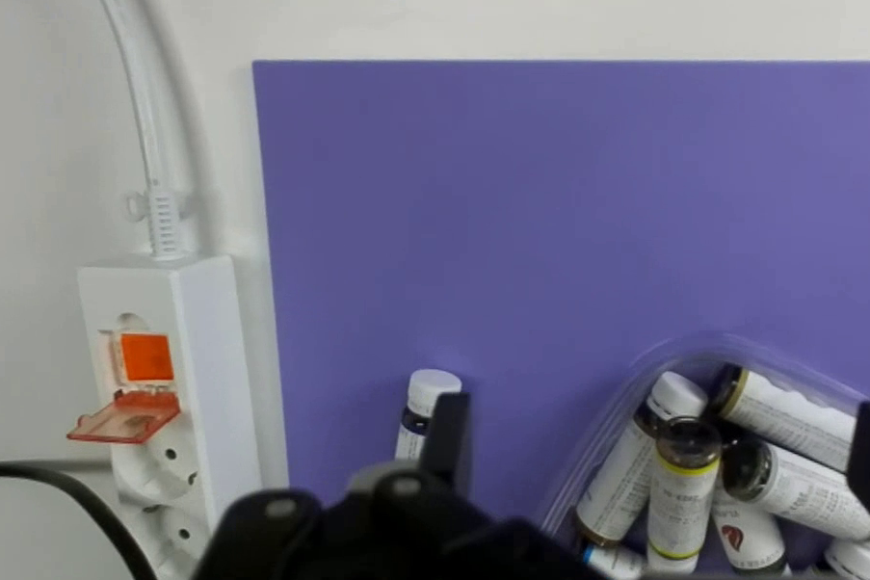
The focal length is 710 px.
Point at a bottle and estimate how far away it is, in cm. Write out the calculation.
Position in the image: (617, 495)
Edges: (588, 539), (688, 380)
Size in the image = √((688 − 588)² + (539 − 380)²) = 188 px
Actual size ≈ 8.0 cm
Depth = focal length × actual size ÷ size in the image = 710 × 8.0 ÷ 188 = 30.2 cm
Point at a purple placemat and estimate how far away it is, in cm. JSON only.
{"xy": [543, 214], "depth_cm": 28.8}
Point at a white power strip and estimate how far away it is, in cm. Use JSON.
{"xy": [158, 303], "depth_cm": 28.6}
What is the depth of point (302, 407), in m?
0.333
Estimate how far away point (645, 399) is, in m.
0.296
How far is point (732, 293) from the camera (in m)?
0.284
